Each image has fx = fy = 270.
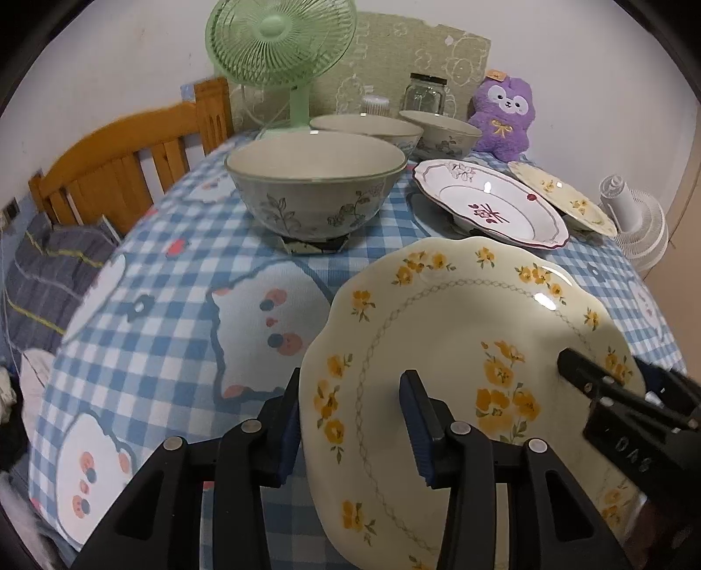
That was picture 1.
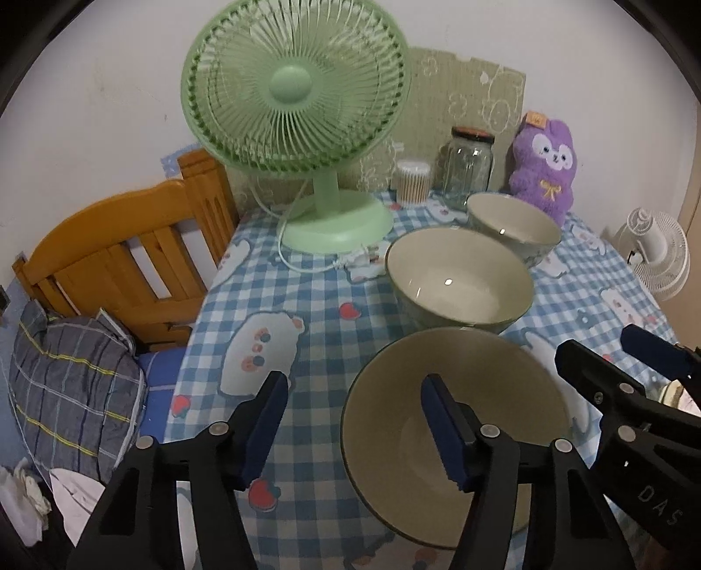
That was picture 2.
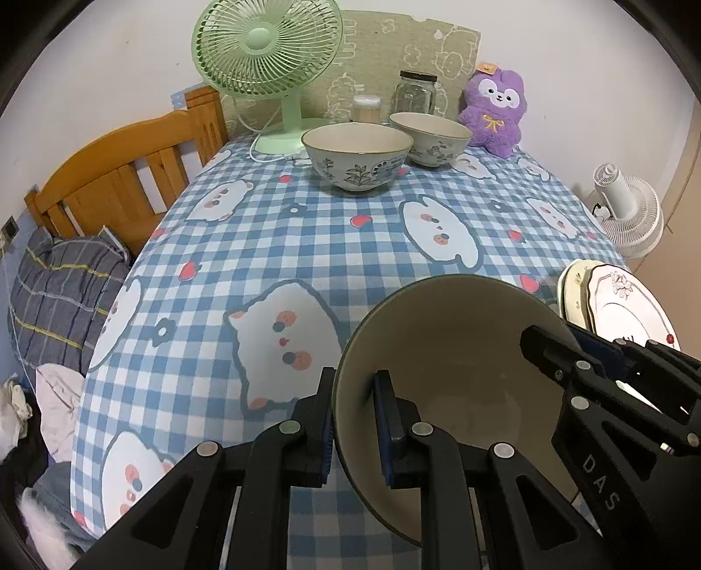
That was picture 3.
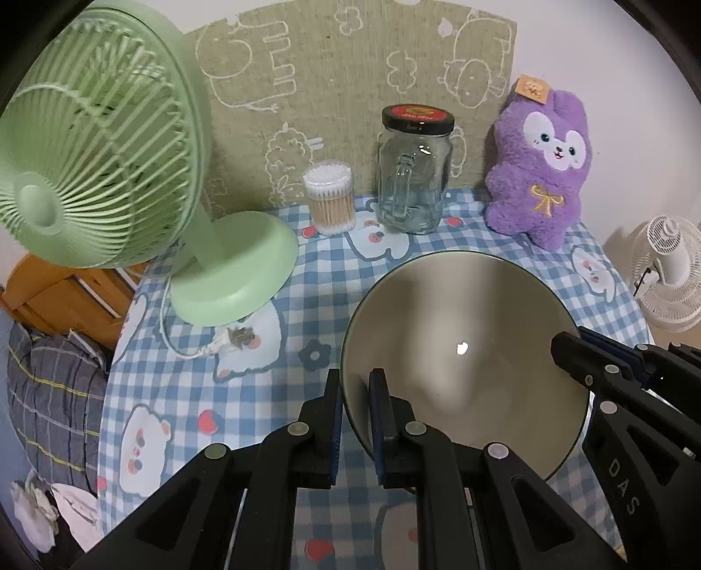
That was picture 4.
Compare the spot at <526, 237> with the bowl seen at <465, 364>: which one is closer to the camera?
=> The bowl seen at <465, 364>.
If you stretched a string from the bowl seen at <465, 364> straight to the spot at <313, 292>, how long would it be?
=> 163 mm.
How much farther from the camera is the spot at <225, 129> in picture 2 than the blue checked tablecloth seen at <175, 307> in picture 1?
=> 24 mm.
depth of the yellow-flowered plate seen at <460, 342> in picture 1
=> 144 mm.
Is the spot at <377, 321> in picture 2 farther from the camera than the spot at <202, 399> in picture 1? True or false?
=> True.
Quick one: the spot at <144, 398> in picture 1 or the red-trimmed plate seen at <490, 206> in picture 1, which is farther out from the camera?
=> The red-trimmed plate seen at <490, 206> in picture 1.
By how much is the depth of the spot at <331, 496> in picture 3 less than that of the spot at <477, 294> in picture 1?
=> 30 mm.
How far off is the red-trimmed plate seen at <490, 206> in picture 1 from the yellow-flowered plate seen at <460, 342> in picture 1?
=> 207 mm.
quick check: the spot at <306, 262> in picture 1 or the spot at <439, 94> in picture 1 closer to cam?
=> The spot at <306, 262> in picture 1.
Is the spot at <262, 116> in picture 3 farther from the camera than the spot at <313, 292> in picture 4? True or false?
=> True.
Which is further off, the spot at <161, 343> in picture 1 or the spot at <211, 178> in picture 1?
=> The spot at <211, 178> in picture 1.
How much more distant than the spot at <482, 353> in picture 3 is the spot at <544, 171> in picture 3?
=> 260 mm.
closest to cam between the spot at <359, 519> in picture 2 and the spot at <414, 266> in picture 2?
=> The spot at <359, 519> in picture 2.
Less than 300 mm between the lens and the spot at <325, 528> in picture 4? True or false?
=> True.
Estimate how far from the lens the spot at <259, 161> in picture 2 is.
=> 221 mm.
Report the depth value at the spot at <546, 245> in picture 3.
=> 265 mm.
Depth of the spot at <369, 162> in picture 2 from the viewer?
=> 423 mm.
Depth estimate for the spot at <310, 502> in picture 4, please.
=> 160 mm.
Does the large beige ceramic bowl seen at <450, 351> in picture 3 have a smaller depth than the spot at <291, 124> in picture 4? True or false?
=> True.
